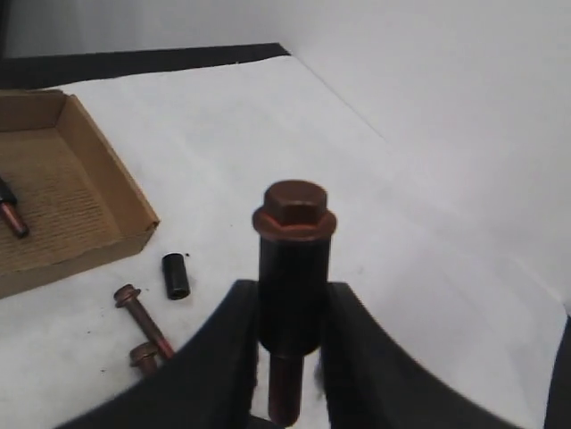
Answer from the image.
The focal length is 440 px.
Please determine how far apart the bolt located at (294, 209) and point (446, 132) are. 24.7 in
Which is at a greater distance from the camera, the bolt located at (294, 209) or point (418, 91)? Point (418, 91)
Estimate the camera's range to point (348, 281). 18.2 in
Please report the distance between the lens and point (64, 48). 48.2 in
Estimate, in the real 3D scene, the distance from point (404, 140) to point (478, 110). 4.8 in
